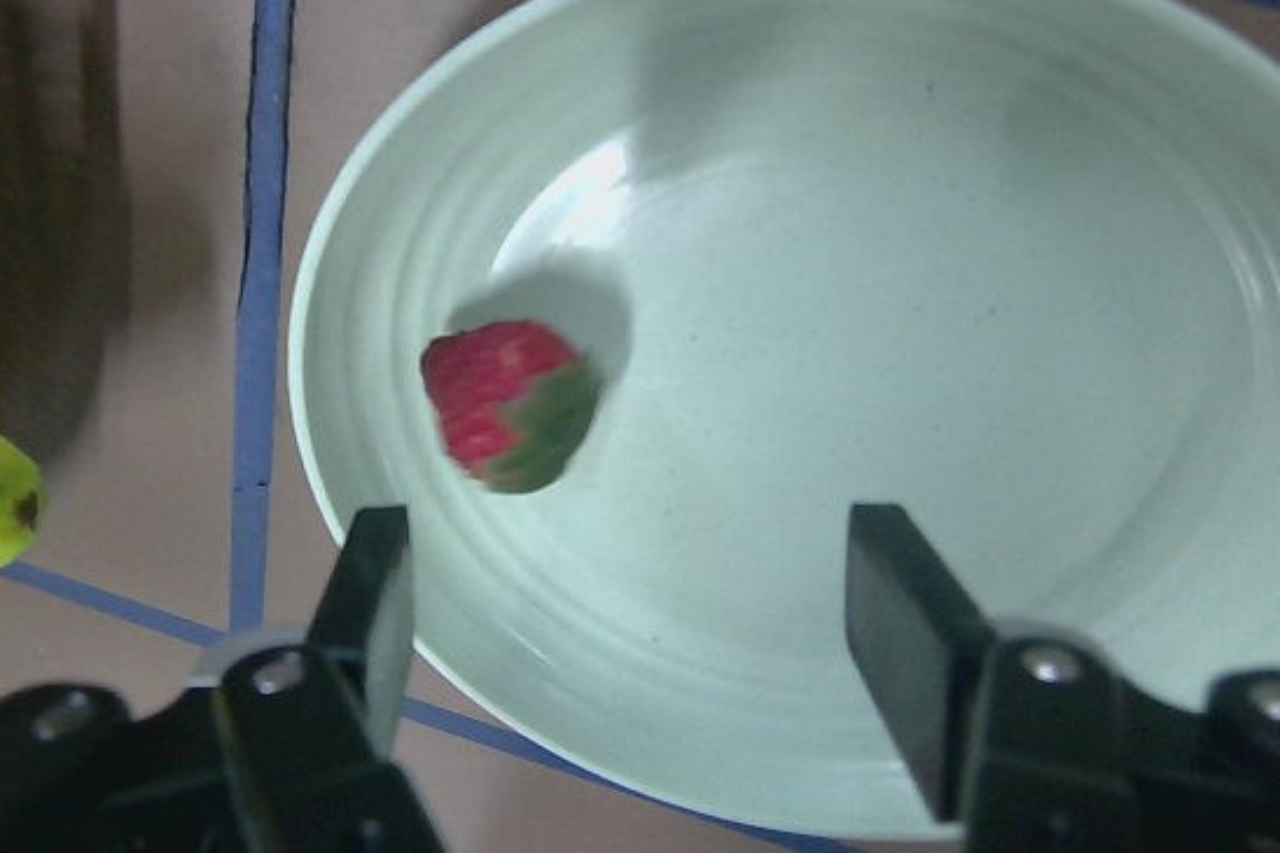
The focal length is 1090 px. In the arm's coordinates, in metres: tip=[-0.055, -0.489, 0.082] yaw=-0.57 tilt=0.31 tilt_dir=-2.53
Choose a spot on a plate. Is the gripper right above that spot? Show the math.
Plate: at (898, 216)
Going straight down, the gripper lands at: (655, 311)
Gap right in the image ≈ 0.044 m
Gap up in the image ≈ 0.026 m
Image right, in the arm's axes = (cos(yaw), sin(yaw)) = (cos(-0.57), sin(-0.57)) = (0.842, -0.540)
Image up, in the arm's axes = (-sin(yaw), cos(yaw)) = (0.540, 0.842)
Move = gap right * image right + gap up * image up = 0.044 * (0.842, -0.540) + 0.026 * (0.540, 0.842) = (0.051, -0.002) m
Goal = tip + move = (-0.055, -0.489) + (0.051, -0.002) = (-0.004, -0.491) m
Length of the move = sqrt(0.051^2 + (-0.002)^2) = 0.051 m
Lined up (within 0.02 m)? 0.051 >= 0.02, so no
